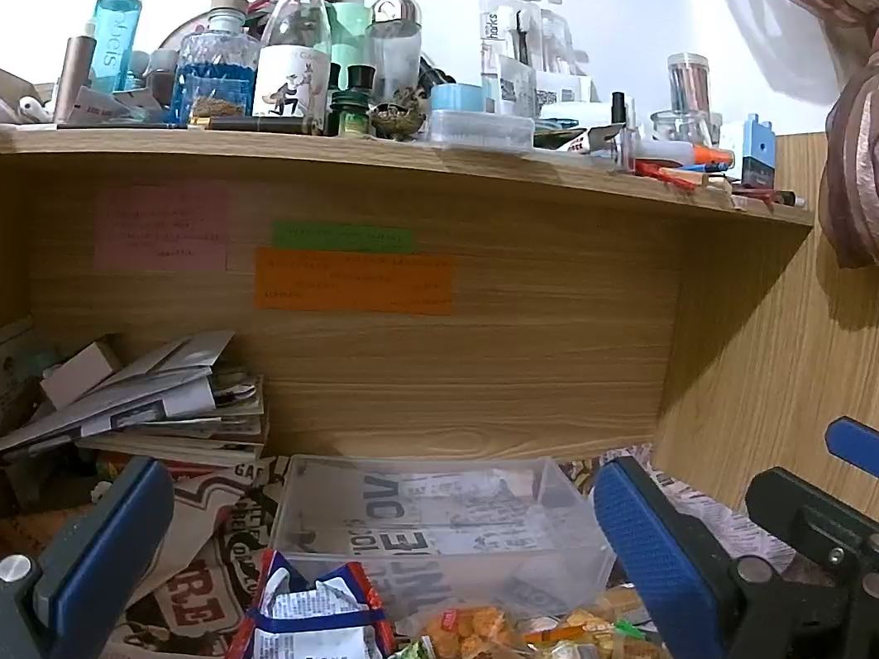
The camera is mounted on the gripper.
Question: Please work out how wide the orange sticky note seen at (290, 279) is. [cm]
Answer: Something like 5.9 cm.

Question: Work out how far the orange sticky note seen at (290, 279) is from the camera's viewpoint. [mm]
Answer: The camera is 515 mm from the orange sticky note seen at (290, 279).

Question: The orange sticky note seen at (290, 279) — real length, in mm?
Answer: About 208 mm.

